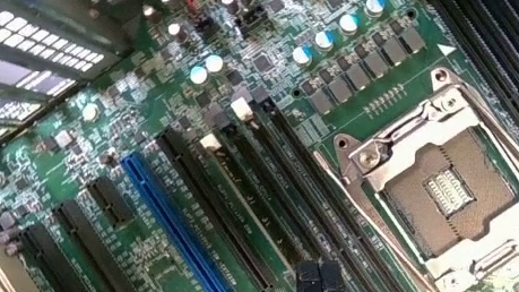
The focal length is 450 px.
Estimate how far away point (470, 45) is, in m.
0.21
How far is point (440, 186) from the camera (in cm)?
20.9
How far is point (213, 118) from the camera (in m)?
0.20
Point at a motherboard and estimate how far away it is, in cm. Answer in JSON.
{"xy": [351, 109], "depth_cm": 21.3}
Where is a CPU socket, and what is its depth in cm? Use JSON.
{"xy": [449, 189], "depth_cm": 20.9}
